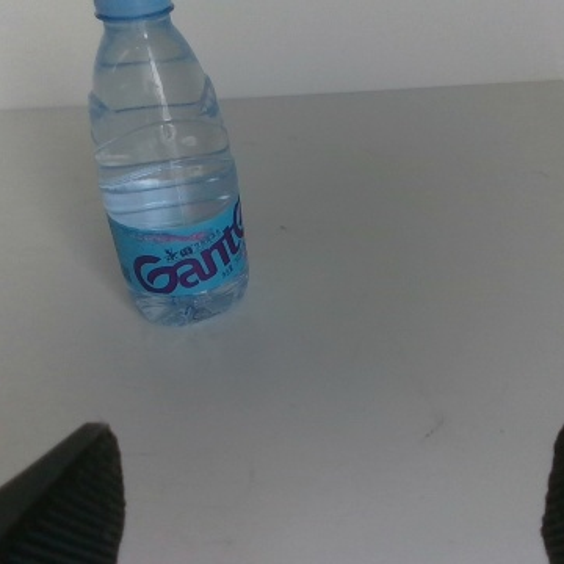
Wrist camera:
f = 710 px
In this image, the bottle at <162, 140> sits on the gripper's left.
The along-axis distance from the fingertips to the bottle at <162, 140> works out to 0.216 m.
